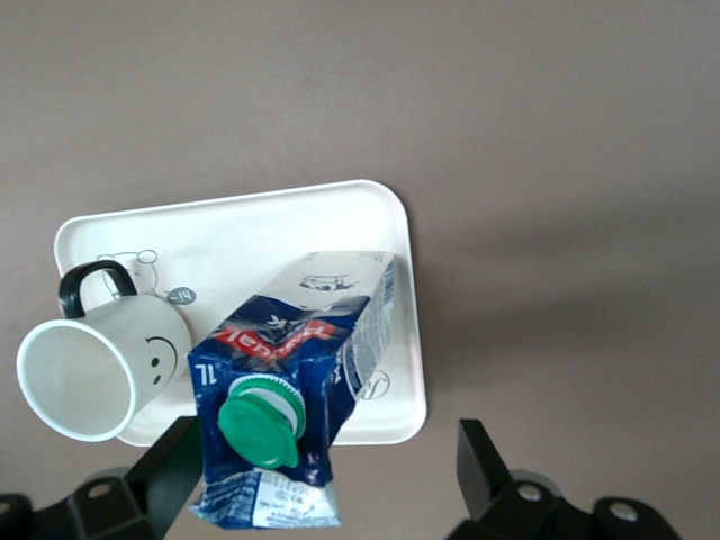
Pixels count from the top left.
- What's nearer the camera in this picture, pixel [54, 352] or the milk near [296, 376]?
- The milk near [296, 376].
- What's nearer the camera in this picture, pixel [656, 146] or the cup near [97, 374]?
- Pixel [656, 146].
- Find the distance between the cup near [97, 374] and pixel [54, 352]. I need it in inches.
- 1.5 in.
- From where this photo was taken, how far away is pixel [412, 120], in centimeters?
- 31.4 cm.
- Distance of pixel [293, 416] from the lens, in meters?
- 0.164 m.
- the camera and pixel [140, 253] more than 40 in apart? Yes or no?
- No.
